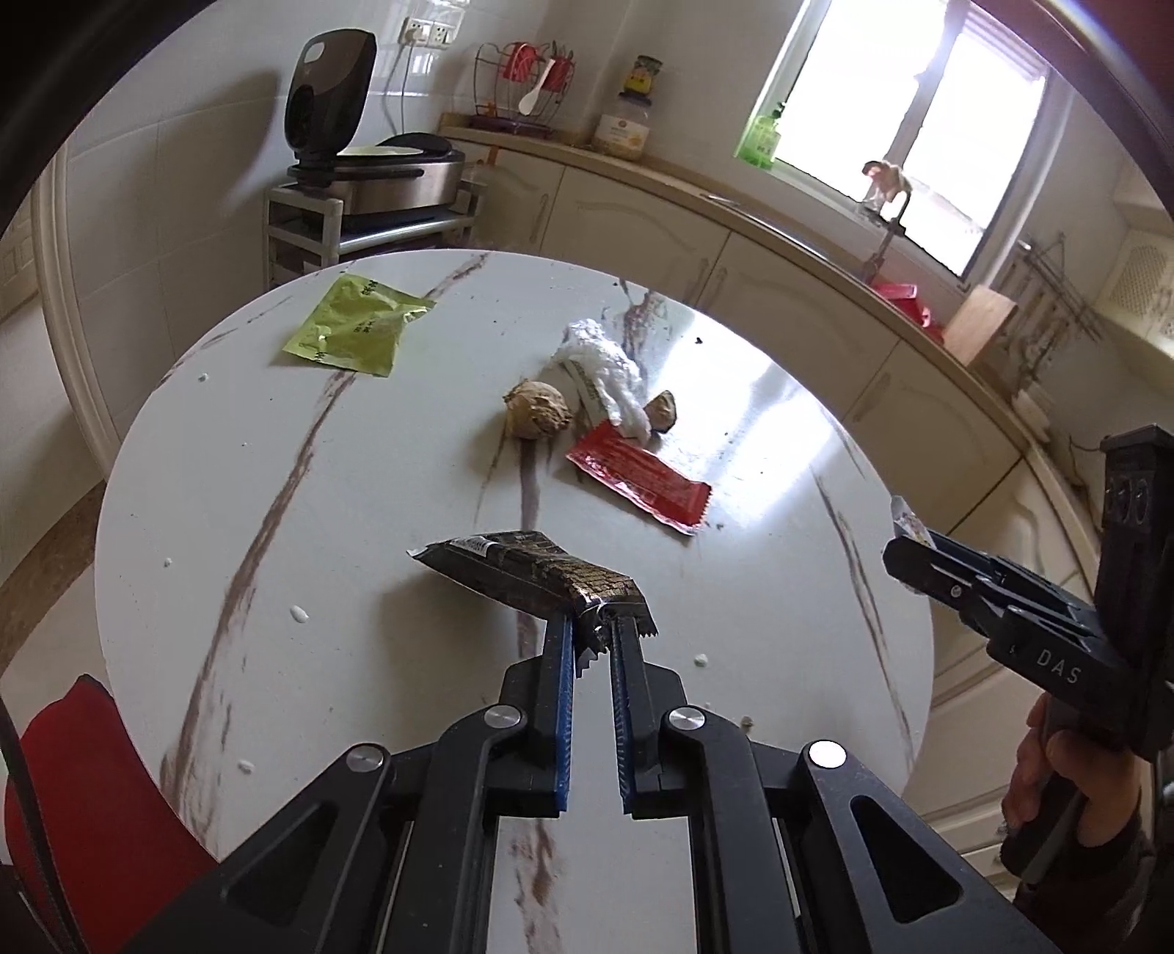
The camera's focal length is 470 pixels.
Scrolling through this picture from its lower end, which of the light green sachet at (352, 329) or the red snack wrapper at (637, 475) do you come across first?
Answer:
The red snack wrapper.
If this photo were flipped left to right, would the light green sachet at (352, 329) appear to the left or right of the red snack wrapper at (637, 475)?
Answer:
Right.
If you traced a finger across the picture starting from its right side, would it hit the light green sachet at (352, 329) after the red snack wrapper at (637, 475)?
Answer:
Yes.
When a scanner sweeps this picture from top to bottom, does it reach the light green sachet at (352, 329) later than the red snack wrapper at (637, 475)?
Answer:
No.
